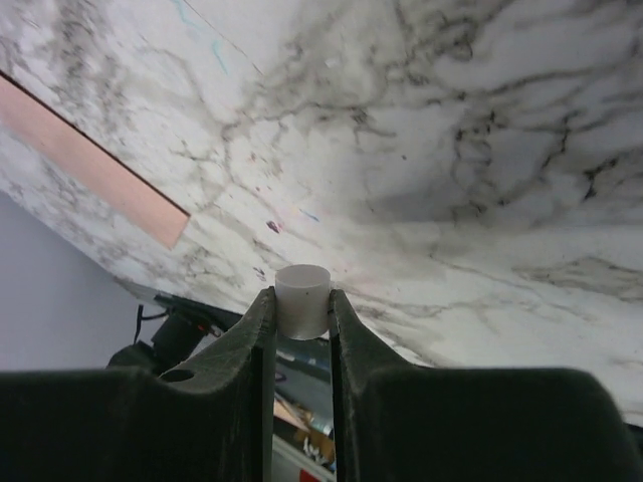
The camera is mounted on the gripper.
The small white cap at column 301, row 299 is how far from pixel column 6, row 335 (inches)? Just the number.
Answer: 31.1
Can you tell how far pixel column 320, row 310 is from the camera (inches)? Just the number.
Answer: 5.6
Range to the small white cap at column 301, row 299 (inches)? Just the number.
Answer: 5.4
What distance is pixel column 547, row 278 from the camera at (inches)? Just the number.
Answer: 5.3
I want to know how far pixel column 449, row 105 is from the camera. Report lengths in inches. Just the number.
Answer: 4.0
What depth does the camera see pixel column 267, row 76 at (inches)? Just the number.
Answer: 4.9
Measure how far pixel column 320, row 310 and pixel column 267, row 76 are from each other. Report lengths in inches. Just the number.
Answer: 3.2
